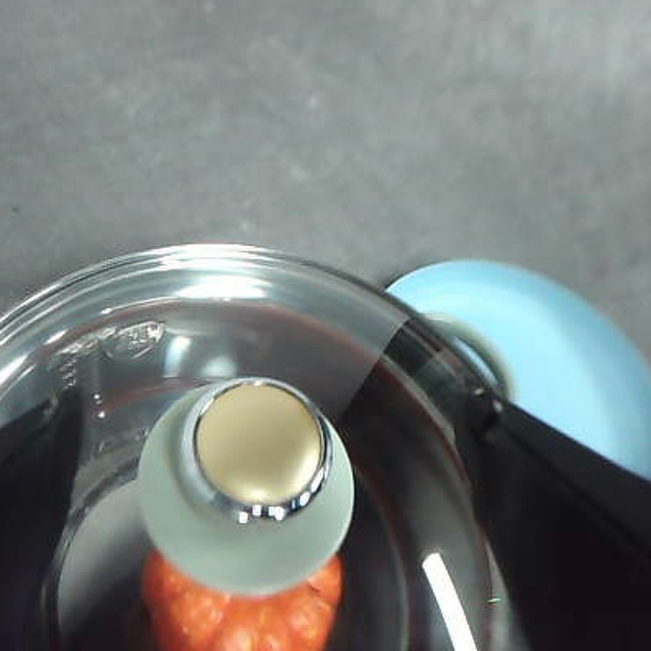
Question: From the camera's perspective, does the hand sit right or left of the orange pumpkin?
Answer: right

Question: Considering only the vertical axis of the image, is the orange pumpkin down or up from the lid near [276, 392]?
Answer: down

